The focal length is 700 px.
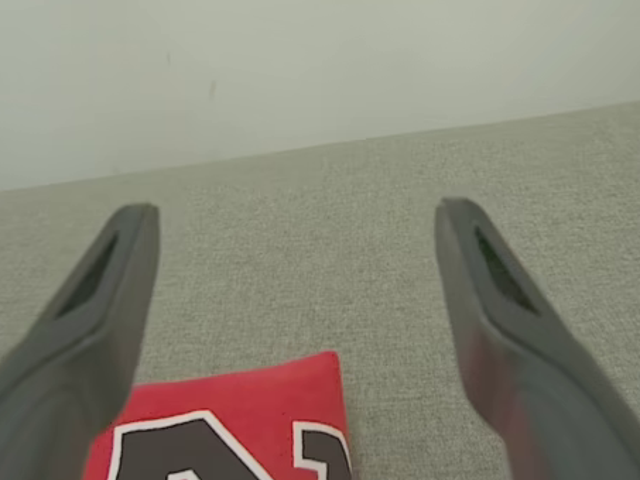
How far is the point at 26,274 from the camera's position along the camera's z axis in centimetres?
37.4

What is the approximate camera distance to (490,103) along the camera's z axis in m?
0.616

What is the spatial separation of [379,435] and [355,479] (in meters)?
0.018

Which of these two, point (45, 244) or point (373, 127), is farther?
point (373, 127)

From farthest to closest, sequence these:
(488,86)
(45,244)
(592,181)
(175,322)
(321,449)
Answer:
(488,86) → (45,244) → (592,181) → (175,322) → (321,449)

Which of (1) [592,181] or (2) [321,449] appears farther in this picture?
(1) [592,181]

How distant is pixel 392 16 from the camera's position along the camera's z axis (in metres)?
0.579

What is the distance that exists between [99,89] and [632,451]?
632 millimetres

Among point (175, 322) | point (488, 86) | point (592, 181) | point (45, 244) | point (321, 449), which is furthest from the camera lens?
point (488, 86)

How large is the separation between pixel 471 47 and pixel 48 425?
1.873 feet

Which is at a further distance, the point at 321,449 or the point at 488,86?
the point at 488,86

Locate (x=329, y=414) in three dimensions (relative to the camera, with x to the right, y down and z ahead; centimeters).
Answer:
(0.3, 5.3, 22.3)

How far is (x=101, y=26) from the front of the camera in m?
0.601

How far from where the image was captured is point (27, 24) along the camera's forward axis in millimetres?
605

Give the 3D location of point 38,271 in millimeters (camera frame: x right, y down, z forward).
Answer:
(-150, 17, 374)

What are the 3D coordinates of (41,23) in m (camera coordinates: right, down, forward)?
(-0.251, -0.194, 0.603)

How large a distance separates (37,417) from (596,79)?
61.2 centimetres

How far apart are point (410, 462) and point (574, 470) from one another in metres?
0.173

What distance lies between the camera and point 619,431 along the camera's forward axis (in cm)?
7.3

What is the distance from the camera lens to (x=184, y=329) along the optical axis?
1.019 feet

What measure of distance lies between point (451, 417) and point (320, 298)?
8.5 centimetres

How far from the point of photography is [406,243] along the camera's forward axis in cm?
33.8

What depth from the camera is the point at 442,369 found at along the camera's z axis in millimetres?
267
